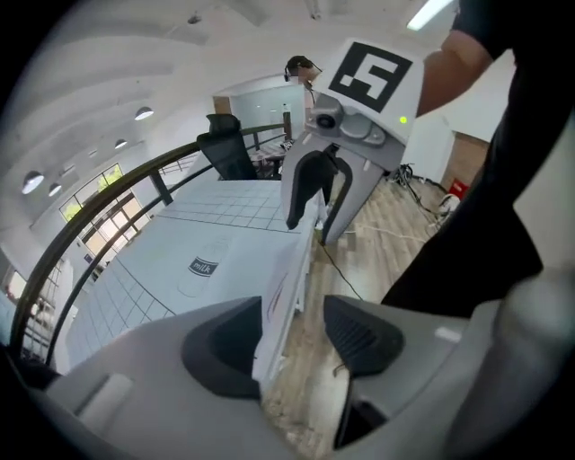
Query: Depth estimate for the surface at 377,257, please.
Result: 111.9 centimeters.
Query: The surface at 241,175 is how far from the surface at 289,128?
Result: 236.1 centimeters.
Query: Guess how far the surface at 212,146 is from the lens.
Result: 76.2 centimeters.
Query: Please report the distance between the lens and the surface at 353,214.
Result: 12.5 centimeters.
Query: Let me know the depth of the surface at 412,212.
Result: 154.1 centimeters.
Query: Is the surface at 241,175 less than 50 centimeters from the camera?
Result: No.
